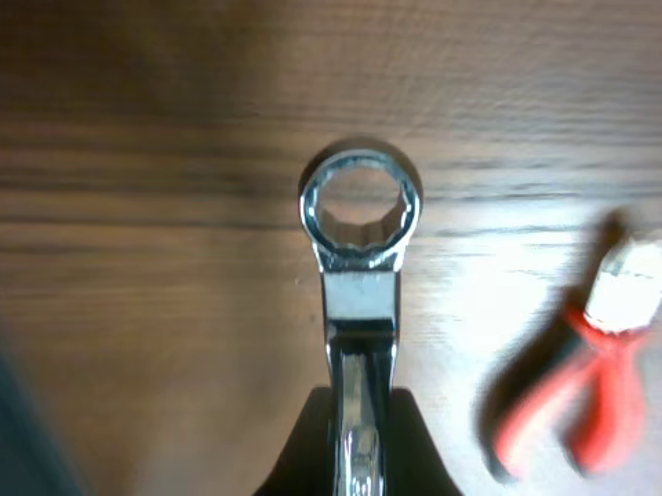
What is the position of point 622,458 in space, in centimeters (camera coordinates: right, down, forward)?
(13.1, 9.4, 19.1)

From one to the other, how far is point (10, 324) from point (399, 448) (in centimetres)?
13.7

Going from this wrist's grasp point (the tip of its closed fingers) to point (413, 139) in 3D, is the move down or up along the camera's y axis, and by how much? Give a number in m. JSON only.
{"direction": "up", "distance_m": 0.063}

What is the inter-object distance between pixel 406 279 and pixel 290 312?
0.038 metres

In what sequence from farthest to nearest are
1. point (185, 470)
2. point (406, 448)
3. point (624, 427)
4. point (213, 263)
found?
point (185, 470) → point (624, 427) → point (213, 263) → point (406, 448)

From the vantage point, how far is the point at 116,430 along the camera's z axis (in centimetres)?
17.5

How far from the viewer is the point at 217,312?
144 mm

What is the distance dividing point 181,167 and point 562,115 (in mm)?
99

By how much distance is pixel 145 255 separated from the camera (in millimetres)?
133

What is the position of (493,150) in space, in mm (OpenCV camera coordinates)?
(43, -26, 116)

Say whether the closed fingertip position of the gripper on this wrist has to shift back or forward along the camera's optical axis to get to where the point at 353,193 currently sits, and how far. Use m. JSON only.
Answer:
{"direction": "forward", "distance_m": 0.028}

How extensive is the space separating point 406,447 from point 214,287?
0.088 meters

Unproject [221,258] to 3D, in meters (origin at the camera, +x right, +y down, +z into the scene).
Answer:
(-0.032, 0.003, 0.134)

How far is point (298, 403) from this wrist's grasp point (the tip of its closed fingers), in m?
0.079

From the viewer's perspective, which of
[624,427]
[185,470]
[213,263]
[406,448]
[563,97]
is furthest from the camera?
[185,470]

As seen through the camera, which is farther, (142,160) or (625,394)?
(625,394)

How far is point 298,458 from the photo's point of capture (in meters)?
0.065

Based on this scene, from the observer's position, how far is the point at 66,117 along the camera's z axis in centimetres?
11.2

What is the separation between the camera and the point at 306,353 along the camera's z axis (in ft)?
0.505

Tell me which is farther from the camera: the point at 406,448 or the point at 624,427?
the point at 624,427

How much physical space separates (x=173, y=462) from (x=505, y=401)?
13.6 cm

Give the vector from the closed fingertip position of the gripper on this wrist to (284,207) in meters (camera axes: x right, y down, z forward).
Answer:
(-0.019, -0.046, 0.030)

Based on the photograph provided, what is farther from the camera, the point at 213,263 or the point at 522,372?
the point at 522,372

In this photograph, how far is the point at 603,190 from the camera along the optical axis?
0.122m

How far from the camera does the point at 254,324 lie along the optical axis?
0.482ft

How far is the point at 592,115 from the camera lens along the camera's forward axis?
4.37 inches

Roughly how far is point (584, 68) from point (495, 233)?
0.049m
